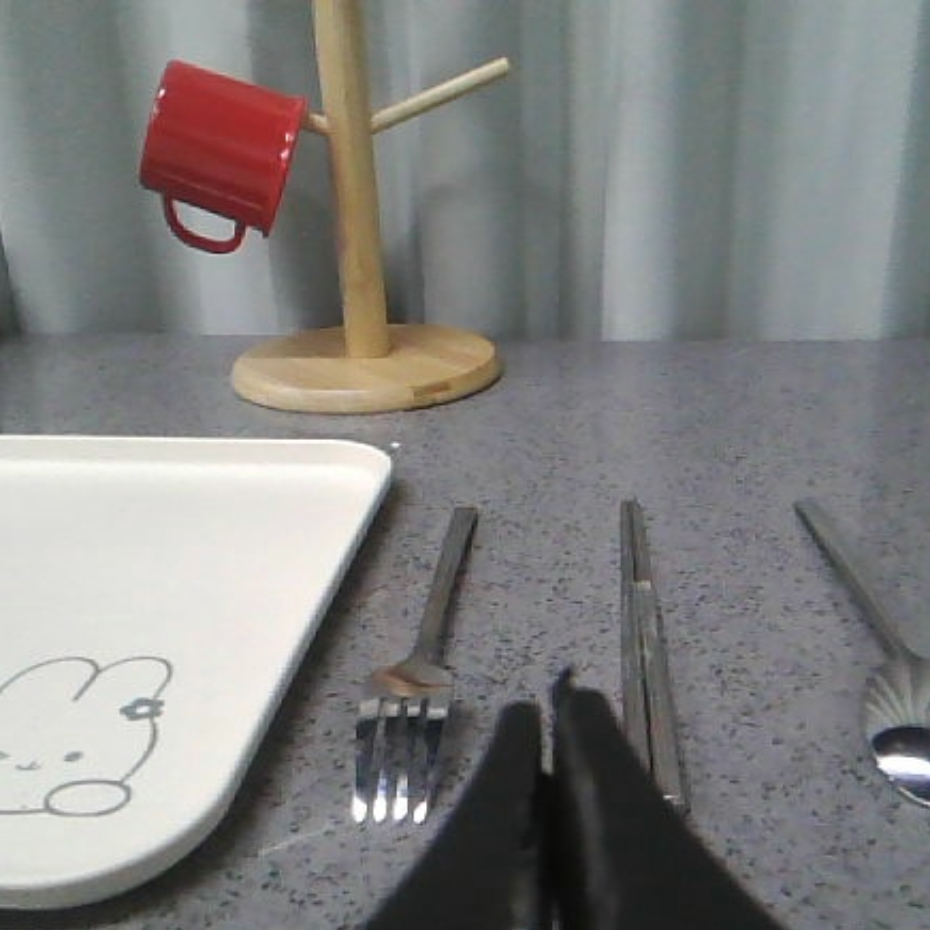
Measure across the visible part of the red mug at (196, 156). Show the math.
True size: about 6.7 cm
Edge pixels: (146, 142), (285, 183)
Apparent size = sqrt((285 - 146)^2 + (183 - 142)^2) = 145 px
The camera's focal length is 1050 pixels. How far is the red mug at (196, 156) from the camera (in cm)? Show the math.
Distance from the camera = focal length * true size / apparent size = 1050 * 6.7 / 145 = 48.5 cm
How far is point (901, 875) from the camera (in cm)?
23.5
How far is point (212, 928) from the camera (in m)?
0.223
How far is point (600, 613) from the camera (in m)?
0.346
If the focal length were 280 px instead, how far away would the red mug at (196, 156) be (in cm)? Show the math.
Distance from the camera = focal length * true size / apparent size = 280 * 6.7 / 145 = 12.9 cm
